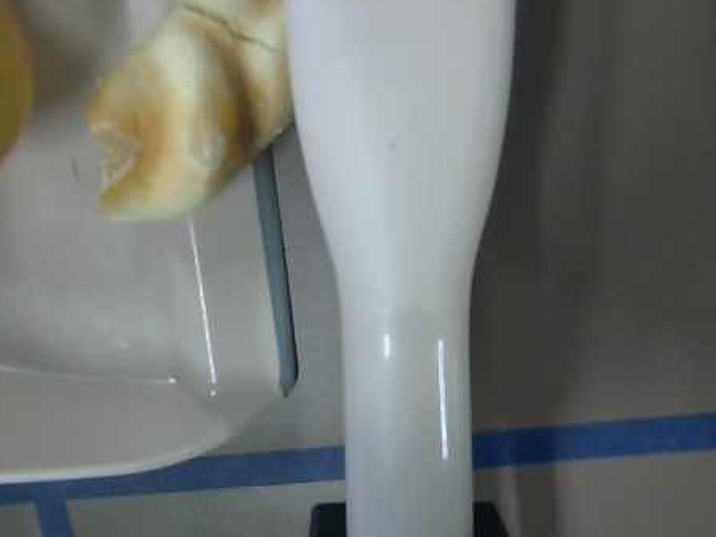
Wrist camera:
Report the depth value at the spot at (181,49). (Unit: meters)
0.150 m
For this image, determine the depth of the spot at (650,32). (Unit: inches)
6.4 in
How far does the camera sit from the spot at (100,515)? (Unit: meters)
0.208 m
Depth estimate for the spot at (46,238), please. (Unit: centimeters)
18.8 cm
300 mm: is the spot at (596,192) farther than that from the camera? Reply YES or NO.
NO
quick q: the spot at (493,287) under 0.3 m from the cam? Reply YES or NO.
YES
